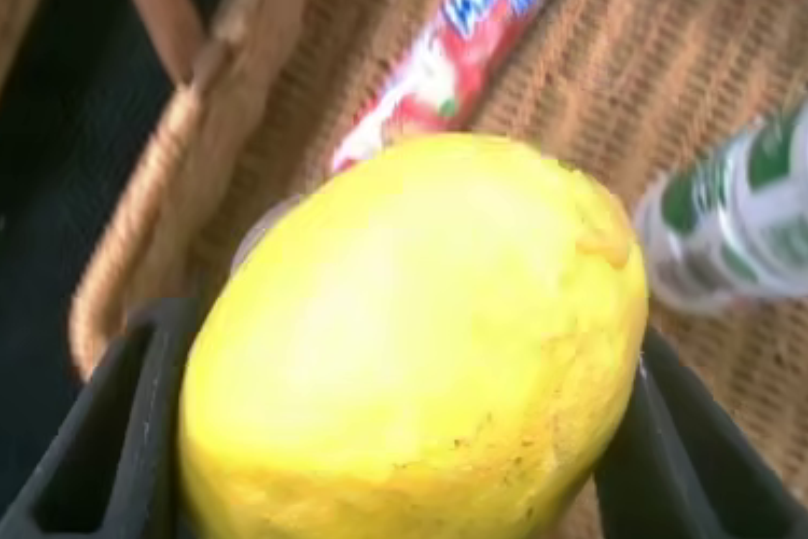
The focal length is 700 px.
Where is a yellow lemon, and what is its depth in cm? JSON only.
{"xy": [410, 374], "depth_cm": 8.5}
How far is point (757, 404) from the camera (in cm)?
25.3
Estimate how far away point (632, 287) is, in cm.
9.6
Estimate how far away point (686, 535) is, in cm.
8.7
